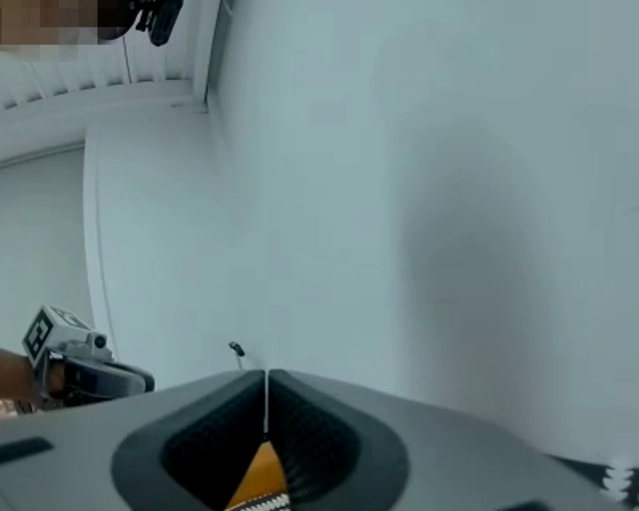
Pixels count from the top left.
The spot at column 101, row 141 lies at roughly 118.4 centimeters from the camera.
The Euclidean distance from the spot at column 190, row 288 to the spot at column 441, row 307 measures 134.7 centimeters.
In this image, the depth of the spot at column 329, row 106 is roughly 65.0 centimeters.
Between the spot at column 83, row 313 and the spot at column 325, row 43, the more distant from the lens is the spot at column 83, row 313.
